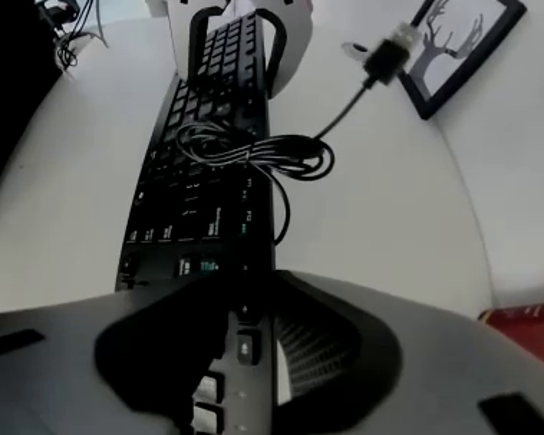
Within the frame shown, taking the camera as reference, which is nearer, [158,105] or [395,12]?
[158,105]

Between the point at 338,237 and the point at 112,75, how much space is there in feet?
1.174

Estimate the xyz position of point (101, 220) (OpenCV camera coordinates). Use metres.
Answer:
(-0.153, 0.009, 0.165)

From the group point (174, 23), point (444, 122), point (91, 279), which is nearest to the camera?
point (174, 23)

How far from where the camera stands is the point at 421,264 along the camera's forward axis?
7.56 inches

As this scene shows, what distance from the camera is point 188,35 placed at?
0.403 ft

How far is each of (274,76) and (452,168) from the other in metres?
0.258

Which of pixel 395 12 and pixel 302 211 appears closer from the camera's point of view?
pixel 302 211

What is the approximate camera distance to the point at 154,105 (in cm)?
21.0

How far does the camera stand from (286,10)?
0.109 metres

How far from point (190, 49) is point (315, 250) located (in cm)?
19.8

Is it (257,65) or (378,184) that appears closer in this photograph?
(257,65)

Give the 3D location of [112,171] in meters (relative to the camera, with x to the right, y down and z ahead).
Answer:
(-0.158, -0.039, 0.180)

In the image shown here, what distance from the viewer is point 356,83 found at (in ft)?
0.870

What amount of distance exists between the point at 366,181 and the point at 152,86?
28.2 cm

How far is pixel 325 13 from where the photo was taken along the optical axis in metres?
0.568

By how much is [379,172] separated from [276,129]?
0.121 m

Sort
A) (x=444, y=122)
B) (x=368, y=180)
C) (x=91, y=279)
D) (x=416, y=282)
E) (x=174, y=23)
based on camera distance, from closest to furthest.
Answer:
1. (x=174, y=23)
2. (x=91, y=279)
3. (x=416, y=282)
4. (x=368, y=180)
5. (x=444, y=122)

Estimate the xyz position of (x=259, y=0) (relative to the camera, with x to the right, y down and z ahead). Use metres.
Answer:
(-0.006, -0.146, 0.102)

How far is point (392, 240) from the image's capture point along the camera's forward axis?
196mm

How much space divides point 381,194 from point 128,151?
0.866 ft

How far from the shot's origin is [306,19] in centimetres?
11.6

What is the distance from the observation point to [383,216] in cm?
20.2
